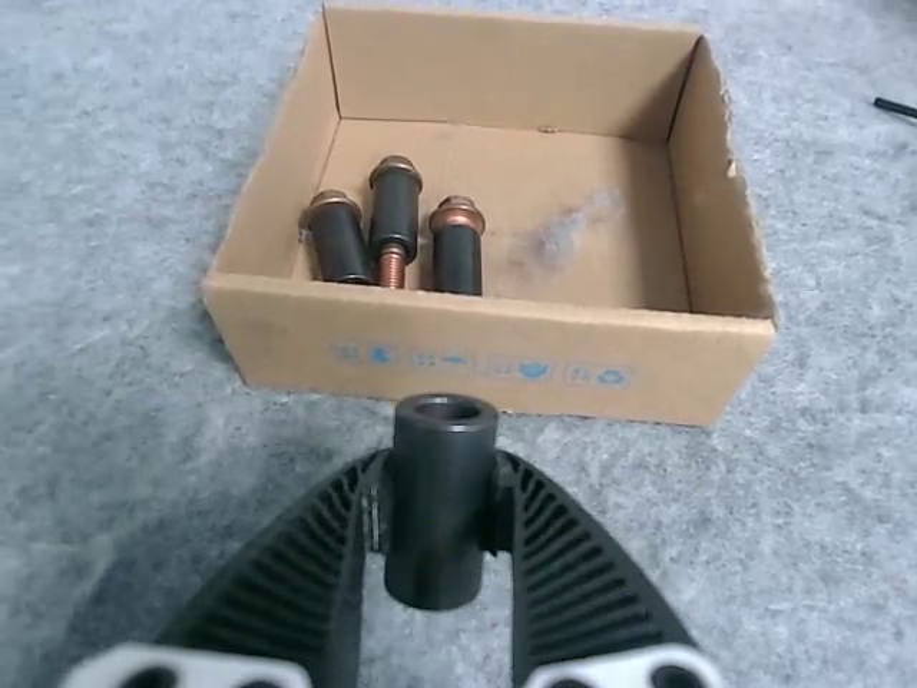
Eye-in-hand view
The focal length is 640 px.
> Give your best guess for how wide the black sleeve is.
1.9 centimetres
> How long is the black sleeve at its longest point?
4.0 centimetres
> What distance is the black sleeve from the camera at?
11.6 centimetres
> I'd like the distance from the camera to the cardboard box.
18.5 centimetres
